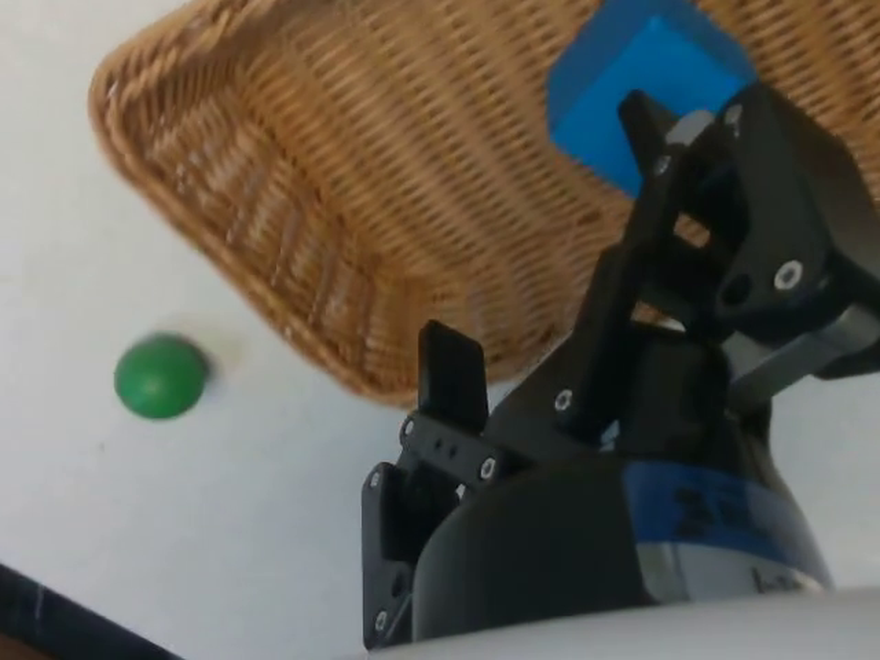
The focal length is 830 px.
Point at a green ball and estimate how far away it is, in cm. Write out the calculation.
Location: (161, 378)
Endpoints: (135, 414), (187, 337)
Span in the image = √((187 - 135)² + (414 - 337)²) = 93 px
True span ≈ 4.9 cm
Distance = focal length × true span / span in the image = 830 × 4.9 / 93 = 43.7 cm
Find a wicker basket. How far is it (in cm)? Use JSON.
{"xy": [344, 208], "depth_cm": 36.3}
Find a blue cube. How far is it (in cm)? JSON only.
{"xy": [642, 84], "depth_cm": 25.5}
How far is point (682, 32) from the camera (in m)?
0.246
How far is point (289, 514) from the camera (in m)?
0.543
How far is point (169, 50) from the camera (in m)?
0.272
